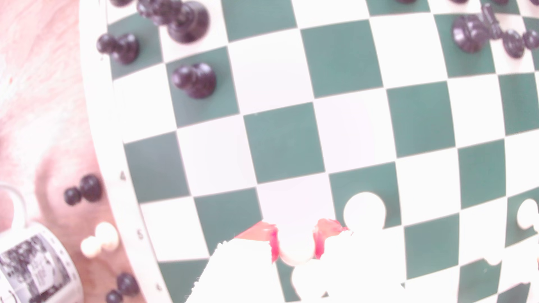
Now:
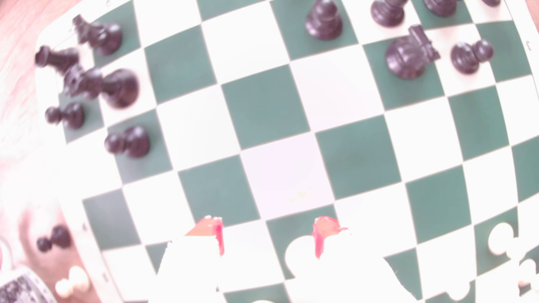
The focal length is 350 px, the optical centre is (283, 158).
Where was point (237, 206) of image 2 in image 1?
[303, 158]
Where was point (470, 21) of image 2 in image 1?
[518, 13]
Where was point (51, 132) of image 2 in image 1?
[95, 67]
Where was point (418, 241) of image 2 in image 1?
[462, 207]
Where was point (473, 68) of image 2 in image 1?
[519, 54]
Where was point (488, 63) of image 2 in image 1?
[529, 52]
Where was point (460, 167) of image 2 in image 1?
[502, 140]
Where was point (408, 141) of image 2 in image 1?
[464, 109]
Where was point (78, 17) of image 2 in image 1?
out of view
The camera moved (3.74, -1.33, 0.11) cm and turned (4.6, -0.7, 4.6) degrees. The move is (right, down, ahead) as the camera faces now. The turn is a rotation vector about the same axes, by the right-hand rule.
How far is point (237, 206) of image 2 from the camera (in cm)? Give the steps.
In image 1: (303, 158)
Lens distortion: small
With the camera's turn undone = (303, 158) rotated by (-4.6, 0.7, -4.6) degrees = (308, 184)
Shift in x = 308 - 237 = 71 px
Pixels from centre = 308 - 283 = 25 px
Depth = (focal length * move right - pixels from centre * move ahead) / shift = (350 * 3.74 - 25 * 0.11) / 71 = (1309 - 2.75) / 71 = 1306.25 / 71 = 18.4 cm
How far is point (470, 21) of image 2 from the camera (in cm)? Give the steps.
In image 1: (518, 13)
Lens distortion: too large to triangulate
Estimated depth: about 15.6 cm
